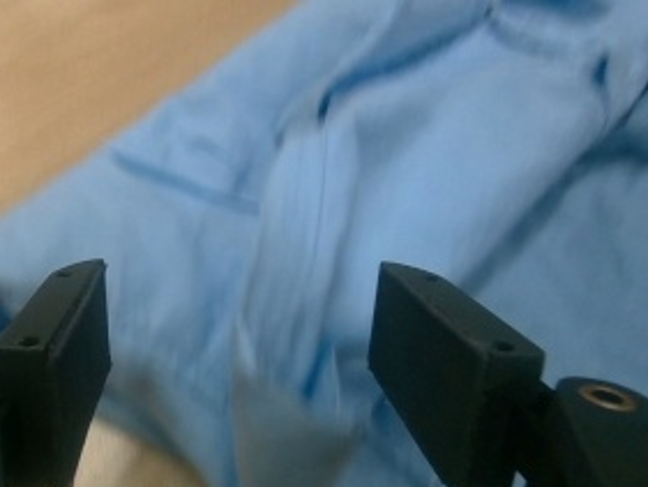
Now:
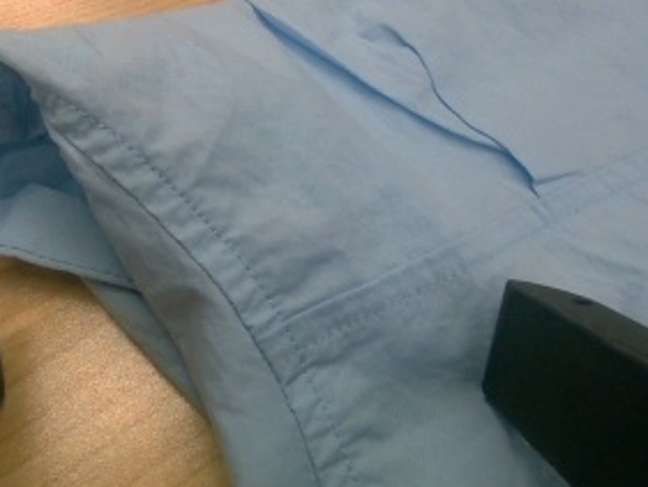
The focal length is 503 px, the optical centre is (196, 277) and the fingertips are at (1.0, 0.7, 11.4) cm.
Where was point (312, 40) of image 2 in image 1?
[153, 163]
